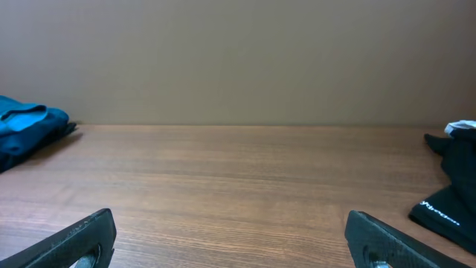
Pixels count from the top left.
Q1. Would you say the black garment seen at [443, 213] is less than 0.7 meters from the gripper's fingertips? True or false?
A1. True.

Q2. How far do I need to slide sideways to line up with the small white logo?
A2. Approximately 0.261 meters right.

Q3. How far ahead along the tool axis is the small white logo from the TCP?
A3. Something like 0.191 meters.

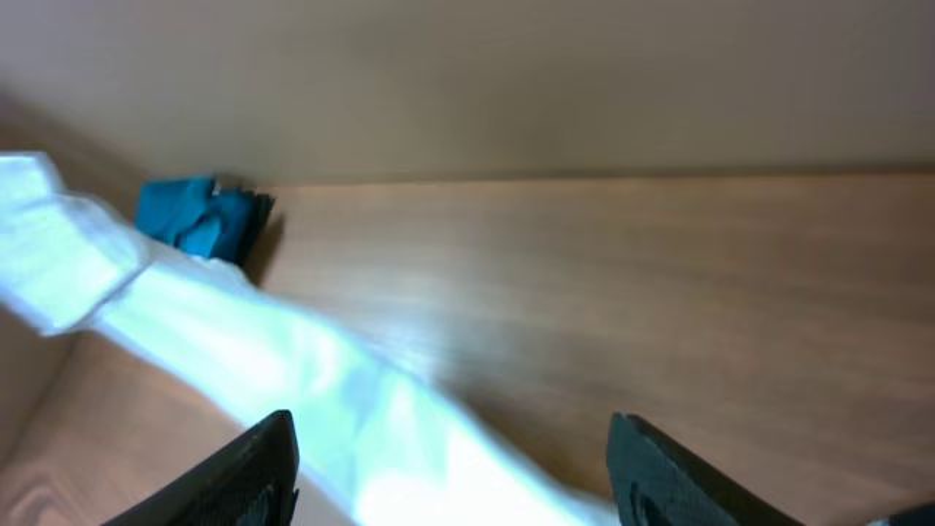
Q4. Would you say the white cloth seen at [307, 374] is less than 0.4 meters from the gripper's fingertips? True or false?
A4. True.

